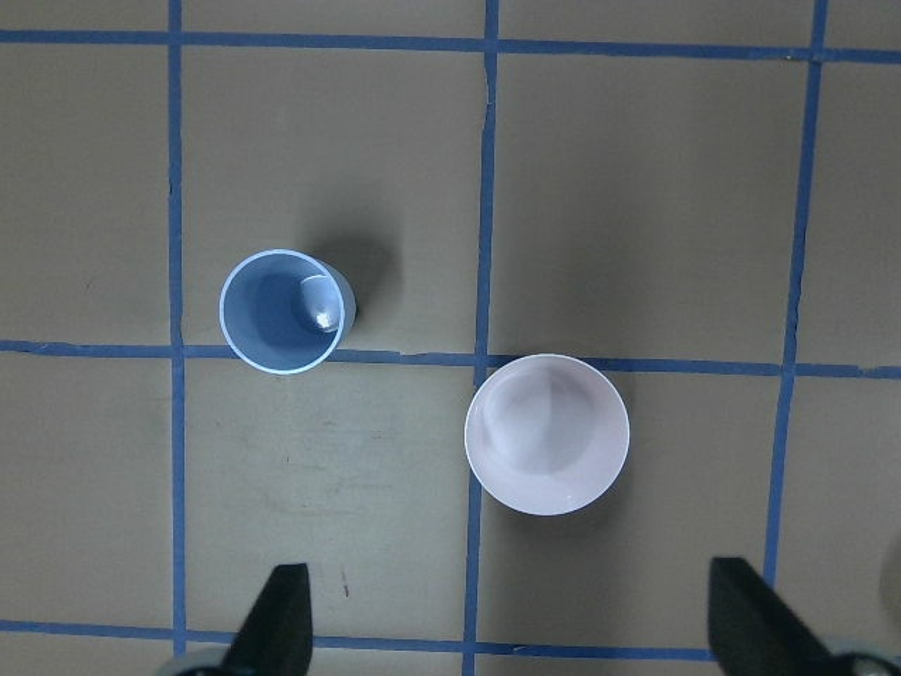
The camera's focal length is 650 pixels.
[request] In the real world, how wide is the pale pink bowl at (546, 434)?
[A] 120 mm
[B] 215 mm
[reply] [A] 120 mm
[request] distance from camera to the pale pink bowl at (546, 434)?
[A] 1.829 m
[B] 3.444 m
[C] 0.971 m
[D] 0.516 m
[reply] [D] 0.516 m
